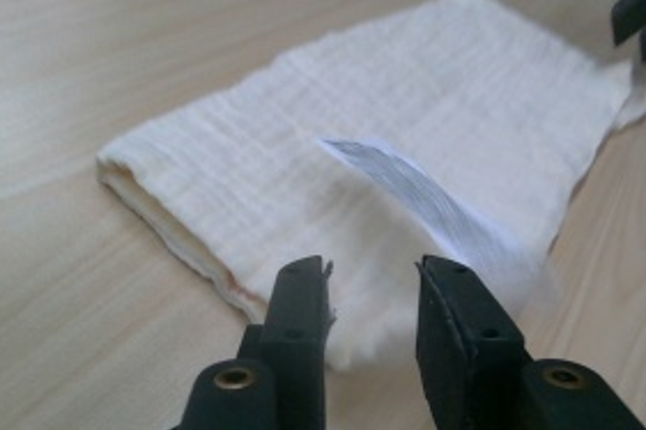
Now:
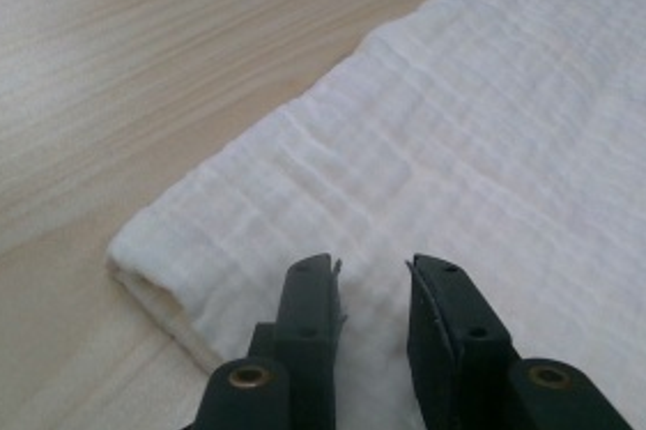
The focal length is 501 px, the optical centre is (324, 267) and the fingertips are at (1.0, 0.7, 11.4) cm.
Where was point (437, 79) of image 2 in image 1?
[321, 81]
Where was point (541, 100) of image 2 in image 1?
[394, 97]
